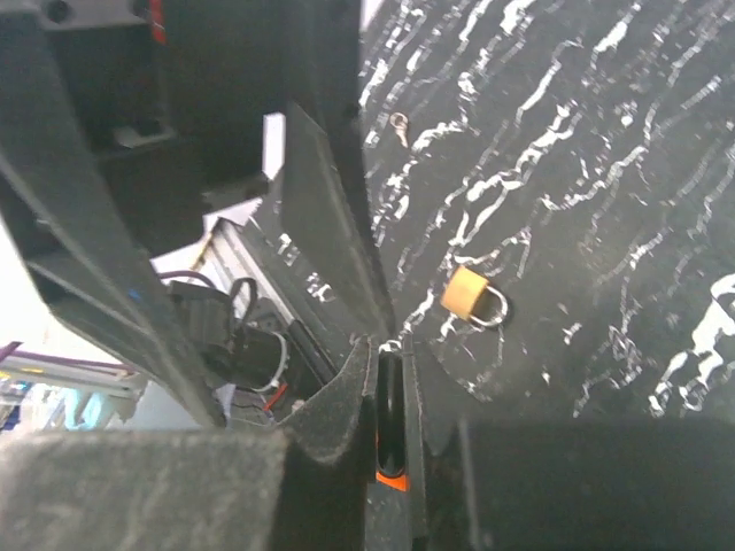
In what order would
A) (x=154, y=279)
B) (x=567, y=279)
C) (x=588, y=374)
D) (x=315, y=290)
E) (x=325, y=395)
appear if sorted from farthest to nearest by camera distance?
(x=315, y=290) → (x=567, y=279) → (x=588, y=374) → (x=154, y=279) → (x=325, y=395)

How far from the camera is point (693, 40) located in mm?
336

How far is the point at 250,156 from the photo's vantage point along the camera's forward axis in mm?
192

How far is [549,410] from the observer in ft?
1.06

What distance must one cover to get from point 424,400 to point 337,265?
0.344 ft

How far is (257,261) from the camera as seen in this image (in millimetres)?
673

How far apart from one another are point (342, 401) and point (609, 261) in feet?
0.96

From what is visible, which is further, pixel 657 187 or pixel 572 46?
pixel 572 46

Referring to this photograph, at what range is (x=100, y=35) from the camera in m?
0.14

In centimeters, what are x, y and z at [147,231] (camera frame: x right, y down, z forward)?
(-7.8, -1.6, 18.3)

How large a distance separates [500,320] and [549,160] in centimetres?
13.7

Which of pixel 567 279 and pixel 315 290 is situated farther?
pixel 315 290

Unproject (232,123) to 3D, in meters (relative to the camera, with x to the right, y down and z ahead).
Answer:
(-0.046, -0.052, 0.175)

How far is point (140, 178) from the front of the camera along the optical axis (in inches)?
6.57

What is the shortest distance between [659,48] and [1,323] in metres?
0.54

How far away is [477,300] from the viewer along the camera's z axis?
0.38m

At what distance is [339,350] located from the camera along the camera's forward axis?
49.5cm

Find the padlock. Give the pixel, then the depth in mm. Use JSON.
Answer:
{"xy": [464, 293], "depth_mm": 389}
